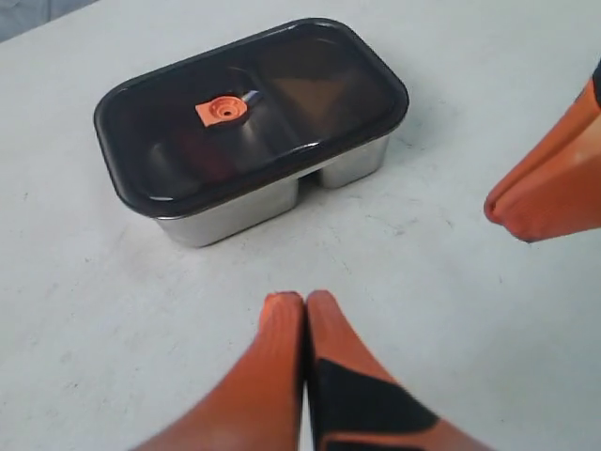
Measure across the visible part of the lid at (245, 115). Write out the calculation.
Physical size ~ 22.2 cm
Opposite edges: (108, 166), (384, 64)
Apparent size = sqrt((384 - 108)**2 + (166 - 64)**2) = 294 px
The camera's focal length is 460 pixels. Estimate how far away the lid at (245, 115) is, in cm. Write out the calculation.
Depth = focal length * physical size / apparent size = 460 * 22.2 / 294 = 34.7 cm
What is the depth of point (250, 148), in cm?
32.3
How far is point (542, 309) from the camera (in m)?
0.319
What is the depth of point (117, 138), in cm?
34.6
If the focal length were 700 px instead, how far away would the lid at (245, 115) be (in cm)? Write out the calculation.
Depth = focal length * physical size / apparent size = 700 * 22.2 / 294 = 52.9 cm
